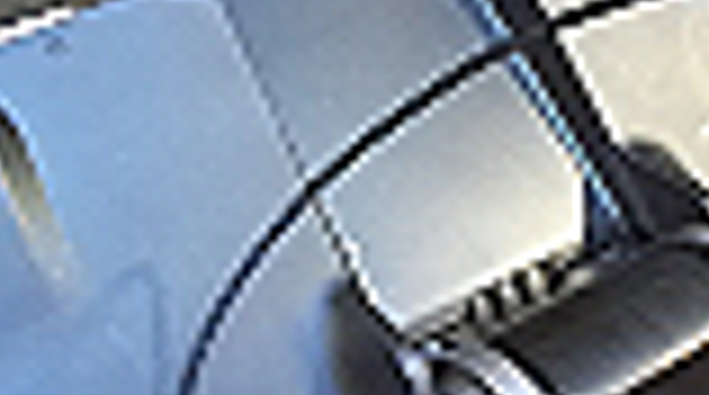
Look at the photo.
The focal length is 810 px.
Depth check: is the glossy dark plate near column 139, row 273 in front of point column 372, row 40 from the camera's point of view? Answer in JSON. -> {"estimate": true}
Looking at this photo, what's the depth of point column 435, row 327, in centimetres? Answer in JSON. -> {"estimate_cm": 46}
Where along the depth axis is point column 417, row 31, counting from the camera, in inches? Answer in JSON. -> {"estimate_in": 21}
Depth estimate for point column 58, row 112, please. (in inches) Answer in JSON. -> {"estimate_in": 16}
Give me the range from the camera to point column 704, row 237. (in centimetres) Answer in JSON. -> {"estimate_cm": 43}
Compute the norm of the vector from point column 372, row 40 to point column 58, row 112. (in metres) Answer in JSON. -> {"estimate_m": 0.20}
